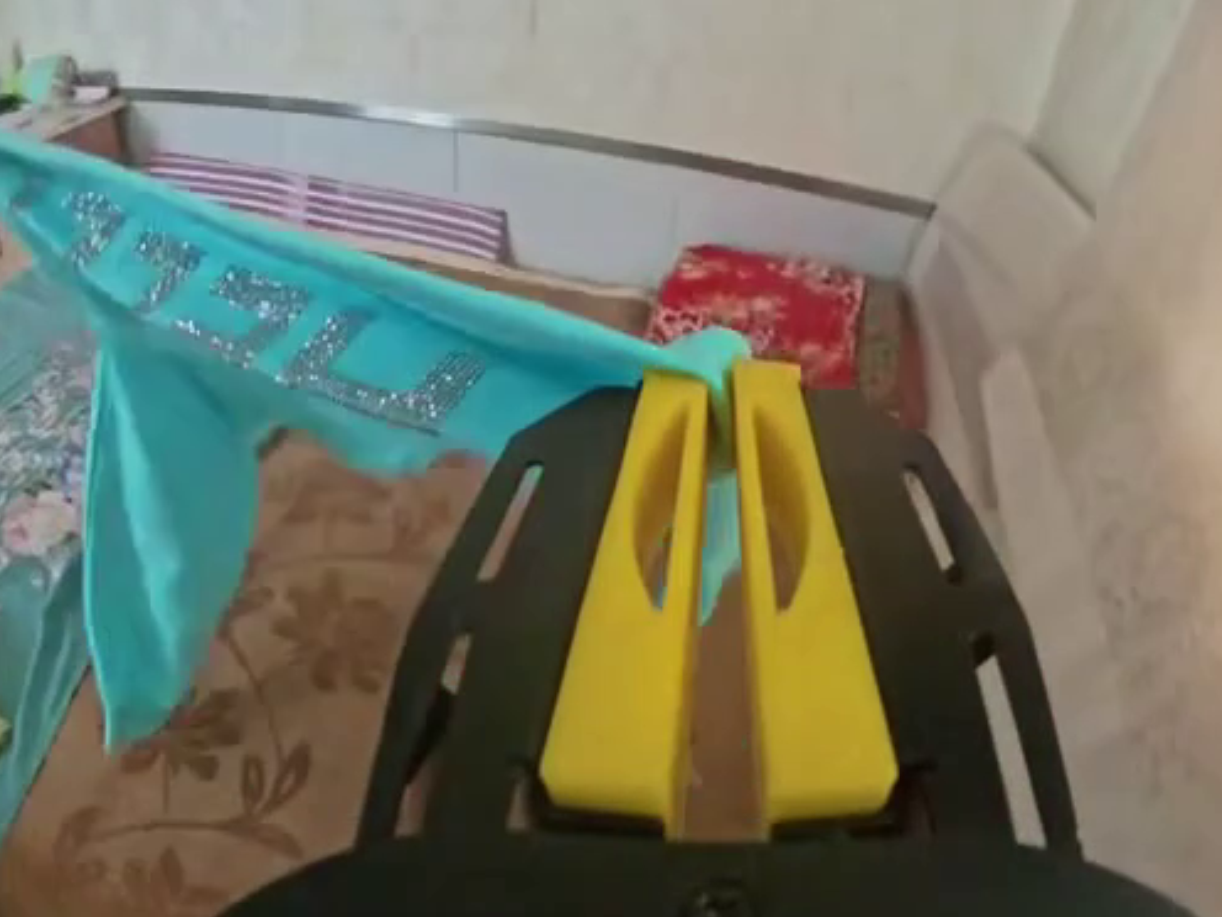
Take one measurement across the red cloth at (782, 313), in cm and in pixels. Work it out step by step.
Real span ≈ 38.5 cm
Opposite edges: (665, 282), (858, 334)
Span in the image = √((858 - 665)² + (334 - 282)²) = 200 px
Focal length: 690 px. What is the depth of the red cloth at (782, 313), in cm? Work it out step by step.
Depth = focal length · real span / span in the image = 690 · 38.5 / 200 = 132.8 cm
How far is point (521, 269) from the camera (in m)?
1.655
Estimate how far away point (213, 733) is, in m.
0.648
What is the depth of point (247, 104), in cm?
152.2
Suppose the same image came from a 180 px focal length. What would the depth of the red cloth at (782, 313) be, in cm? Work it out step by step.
Depth = focal length · real span / span in the image = 180 · 38.5 / 200 = 34.6 cm
